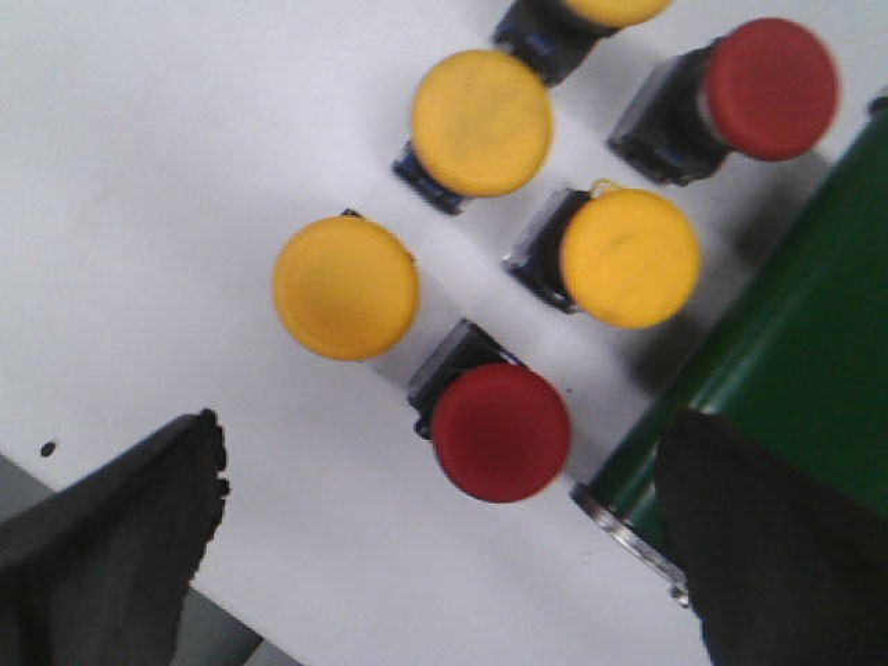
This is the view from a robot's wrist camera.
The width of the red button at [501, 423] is 3.8 cm.
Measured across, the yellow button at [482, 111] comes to 3.7 cm.
